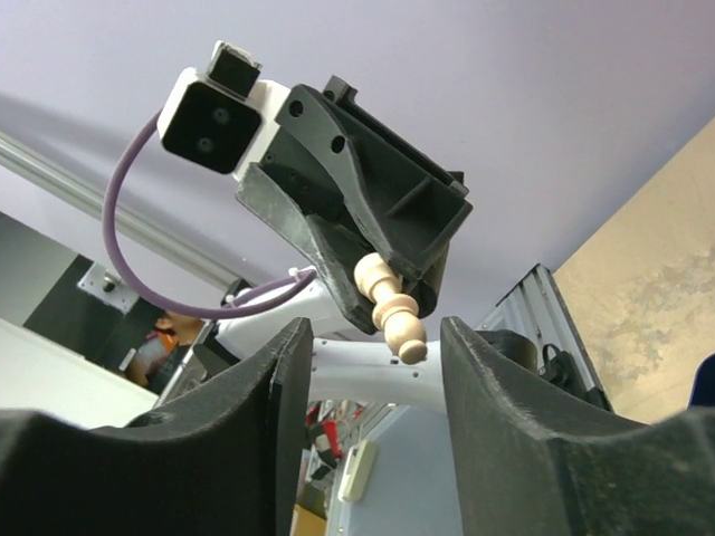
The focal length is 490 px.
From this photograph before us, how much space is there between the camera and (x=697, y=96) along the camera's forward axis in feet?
1.86

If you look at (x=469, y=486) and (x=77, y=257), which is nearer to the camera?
(x=469, y=486)

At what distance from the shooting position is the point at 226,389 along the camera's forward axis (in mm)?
89

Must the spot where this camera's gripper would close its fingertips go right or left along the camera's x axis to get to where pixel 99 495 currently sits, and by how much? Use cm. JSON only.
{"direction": "left", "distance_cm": 2.9}

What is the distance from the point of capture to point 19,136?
28.37 inches

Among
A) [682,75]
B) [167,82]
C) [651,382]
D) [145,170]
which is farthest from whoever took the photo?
[145,170]

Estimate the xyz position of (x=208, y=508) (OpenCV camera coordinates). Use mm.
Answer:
(-19, 31, 63)

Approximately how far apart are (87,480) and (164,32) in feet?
2.26

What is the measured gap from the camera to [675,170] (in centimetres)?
57.0

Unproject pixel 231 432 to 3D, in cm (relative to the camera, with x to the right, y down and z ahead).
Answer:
(-1.8, 2.4, 7.1)

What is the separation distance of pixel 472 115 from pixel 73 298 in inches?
37.53

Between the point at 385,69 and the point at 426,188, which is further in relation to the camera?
the point at 385,69

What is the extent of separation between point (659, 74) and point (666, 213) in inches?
6.73

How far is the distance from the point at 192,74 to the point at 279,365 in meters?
0.19

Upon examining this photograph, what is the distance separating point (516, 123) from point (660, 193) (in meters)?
0.20

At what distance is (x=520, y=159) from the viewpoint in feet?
2.10

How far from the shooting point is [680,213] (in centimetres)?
52.3

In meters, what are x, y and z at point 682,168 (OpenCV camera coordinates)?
(0.390, -0.120, 0.561)

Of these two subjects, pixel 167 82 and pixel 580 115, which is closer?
pixel 580 115

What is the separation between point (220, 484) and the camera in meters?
0.07

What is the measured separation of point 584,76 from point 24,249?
391.0 centimetres

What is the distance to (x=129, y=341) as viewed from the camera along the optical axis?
3.673ft

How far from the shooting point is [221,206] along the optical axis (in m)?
0.73

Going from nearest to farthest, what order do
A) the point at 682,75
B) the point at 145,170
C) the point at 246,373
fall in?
the point at 246,373, the point at 682,75, the point at 145,170

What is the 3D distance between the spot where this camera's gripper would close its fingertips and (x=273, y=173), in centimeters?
11.9

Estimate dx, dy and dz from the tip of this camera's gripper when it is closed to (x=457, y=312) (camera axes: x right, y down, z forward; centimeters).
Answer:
(15.8, 5.4, 63.4)

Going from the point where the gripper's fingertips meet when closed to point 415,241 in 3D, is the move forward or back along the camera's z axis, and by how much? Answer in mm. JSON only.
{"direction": "forward", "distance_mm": 33}
